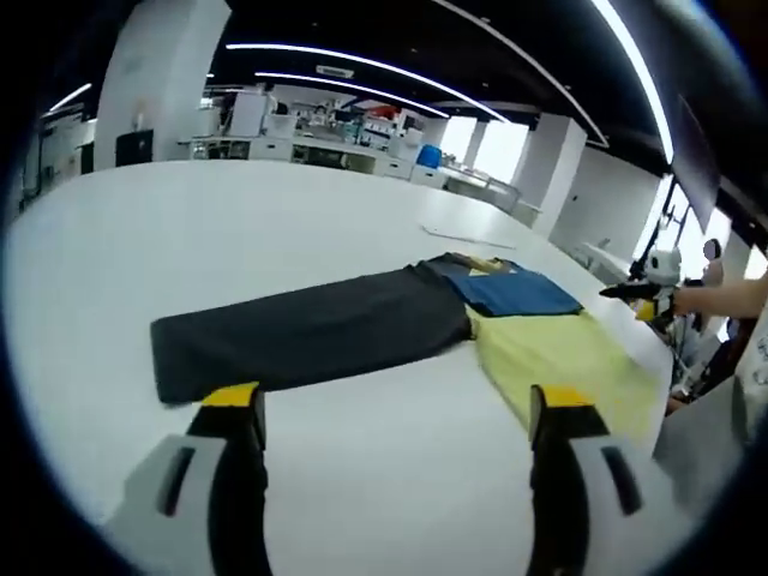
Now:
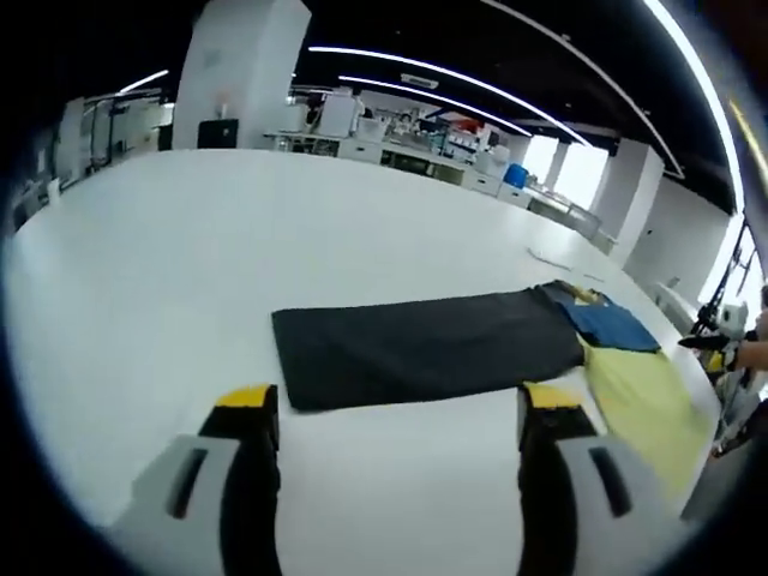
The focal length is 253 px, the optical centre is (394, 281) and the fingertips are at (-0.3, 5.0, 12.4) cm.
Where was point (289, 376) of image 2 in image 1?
[160, 378]
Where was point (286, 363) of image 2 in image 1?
[160, 366]
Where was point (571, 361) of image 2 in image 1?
[455, 336]
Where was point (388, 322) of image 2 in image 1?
[254, 316]
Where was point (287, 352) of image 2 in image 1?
[161, 356]
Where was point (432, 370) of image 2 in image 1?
[292, 358]
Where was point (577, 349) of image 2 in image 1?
[462, 323]
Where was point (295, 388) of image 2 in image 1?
[166, 386]
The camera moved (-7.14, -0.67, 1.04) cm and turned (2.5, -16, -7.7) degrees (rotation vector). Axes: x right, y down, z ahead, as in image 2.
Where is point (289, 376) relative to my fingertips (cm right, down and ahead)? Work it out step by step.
Same point in image 1: (160, 378)
Lens distortion: too large to triangulate
Depth ≈ 14.4 cm
Right of the camera ≈ -6.8 cm
Down from the camera ≈ 6.1 cm
From the fingertips = (right, down, depth) − fingertips = (-6.8, 6.1, 14.4) − (-0.3, 5.0, 12.4) = (-6.5, 1.1, 2.0) cm
Between the fingers? no
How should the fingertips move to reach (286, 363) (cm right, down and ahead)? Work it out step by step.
Same point in image 1: (160, 366)
Lens distortion: too large to triangulate
Depth ≈ 15.3 cm
Right of the camera ≈ -7.3 cm
Down from the camera ≈ 5.5 cm
From the fingertips = (right, down, depth) − fingertips = (-7.3, 5.5, 15.3) − (-0.3, 5.0, 12.4) = (-7.0, 0.5, 2.9) cm
Between the fingers? no
